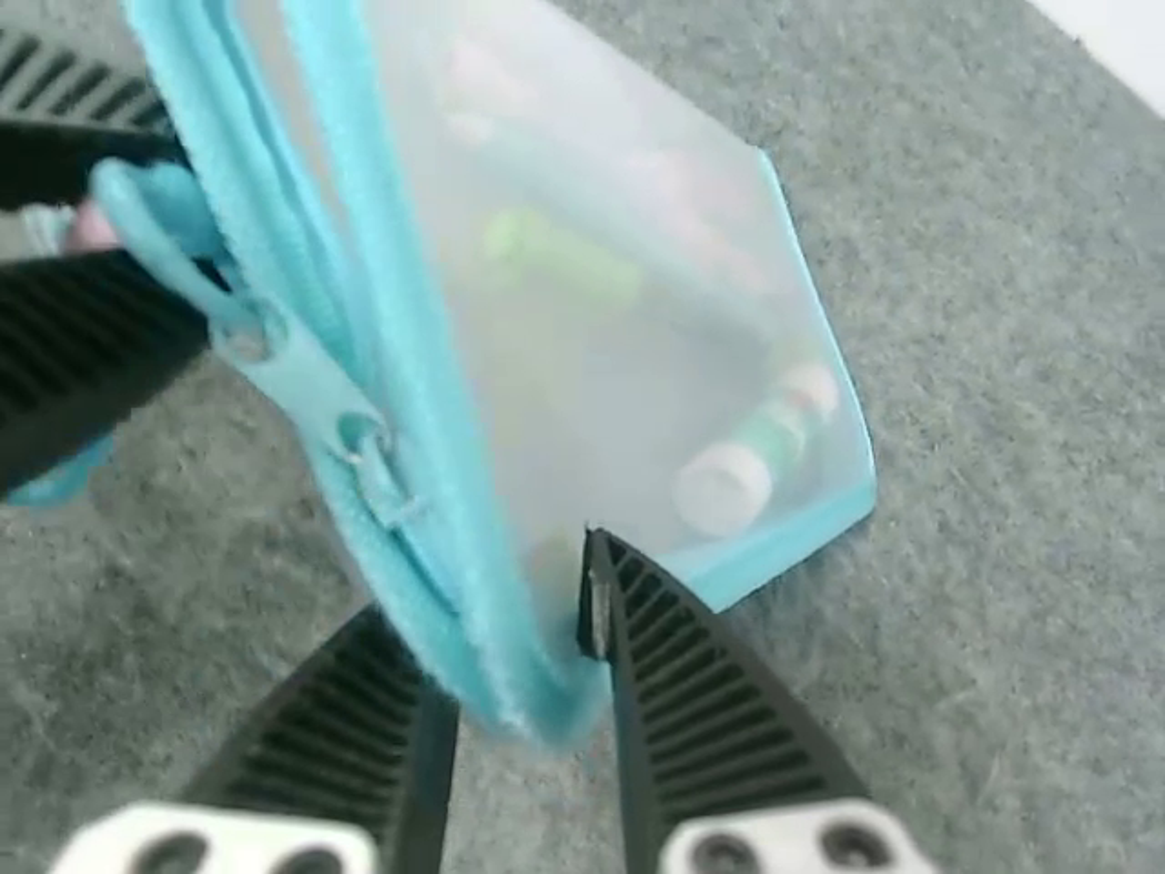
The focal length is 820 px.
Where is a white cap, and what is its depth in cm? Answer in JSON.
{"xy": [721, 492], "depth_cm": 23.4}
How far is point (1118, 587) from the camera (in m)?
0.27
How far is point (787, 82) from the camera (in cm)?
31.1
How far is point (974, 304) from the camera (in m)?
0.29
